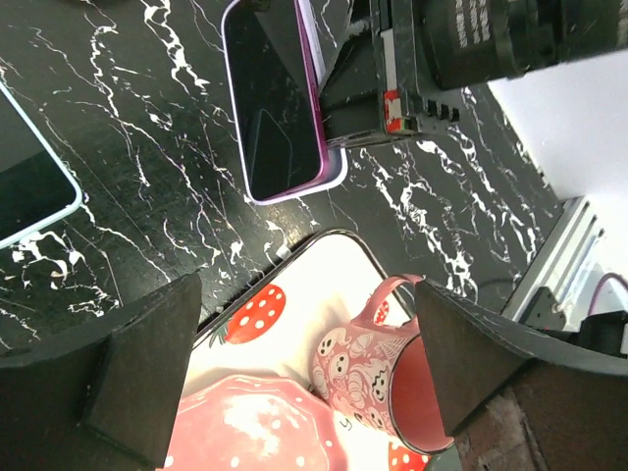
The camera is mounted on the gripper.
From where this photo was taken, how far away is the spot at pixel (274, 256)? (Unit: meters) Roughly 0.361 m from the viewpoint.
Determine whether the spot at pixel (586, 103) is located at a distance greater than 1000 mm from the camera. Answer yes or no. no
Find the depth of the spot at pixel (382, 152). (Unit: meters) Around 0.445 m.
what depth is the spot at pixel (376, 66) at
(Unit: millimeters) Somewhere near 194 mm.
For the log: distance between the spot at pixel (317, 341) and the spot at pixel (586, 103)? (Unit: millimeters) Looks like 534 mm.
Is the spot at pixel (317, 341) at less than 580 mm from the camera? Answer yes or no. yes
